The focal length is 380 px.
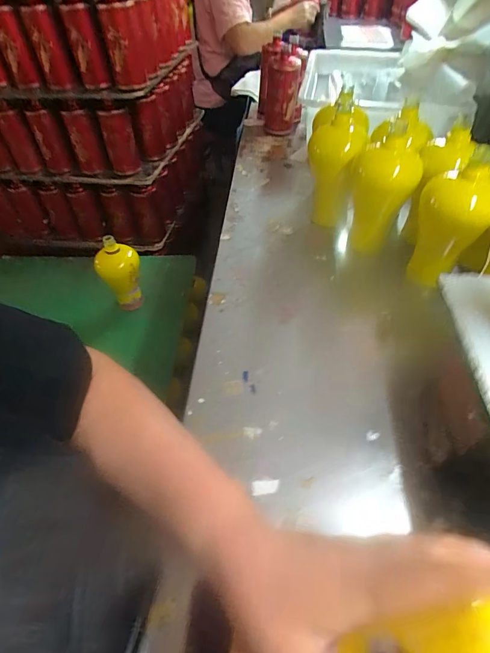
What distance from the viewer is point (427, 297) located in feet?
2.026

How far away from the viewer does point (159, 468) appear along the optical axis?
291 mm

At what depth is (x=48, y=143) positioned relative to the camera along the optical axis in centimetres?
100.9

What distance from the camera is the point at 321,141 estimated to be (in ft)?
2.102

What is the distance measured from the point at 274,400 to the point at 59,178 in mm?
976

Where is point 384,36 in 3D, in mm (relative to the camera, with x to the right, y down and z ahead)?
(426, -882, 1151)

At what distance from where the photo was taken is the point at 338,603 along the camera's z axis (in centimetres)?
20.0

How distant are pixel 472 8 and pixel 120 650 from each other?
1.324 meters

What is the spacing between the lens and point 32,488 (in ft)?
0.779

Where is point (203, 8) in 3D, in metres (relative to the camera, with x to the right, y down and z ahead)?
(-0.122, -0.940, 1.115)

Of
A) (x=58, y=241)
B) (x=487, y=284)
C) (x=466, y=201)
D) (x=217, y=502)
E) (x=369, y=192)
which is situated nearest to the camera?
(x=217, y=502)

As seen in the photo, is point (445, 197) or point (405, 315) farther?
point (405, 315)

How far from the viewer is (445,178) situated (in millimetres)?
532

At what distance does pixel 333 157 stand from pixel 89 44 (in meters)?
0.624

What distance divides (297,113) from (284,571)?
111.8 cm

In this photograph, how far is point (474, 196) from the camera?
507 mm

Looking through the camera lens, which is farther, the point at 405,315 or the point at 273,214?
the point at 273,214

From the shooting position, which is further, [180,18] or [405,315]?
[180,18]

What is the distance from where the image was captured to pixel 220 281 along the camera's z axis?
0.639m

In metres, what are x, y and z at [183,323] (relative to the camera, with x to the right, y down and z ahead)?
(-0.178, -0.008, 1.088)

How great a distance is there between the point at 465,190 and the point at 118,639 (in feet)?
1.983

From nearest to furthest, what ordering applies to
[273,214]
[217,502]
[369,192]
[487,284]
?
[217,502] → [487,284] → [369,192] → [273,214]

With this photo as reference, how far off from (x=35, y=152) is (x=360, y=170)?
0.903 metres
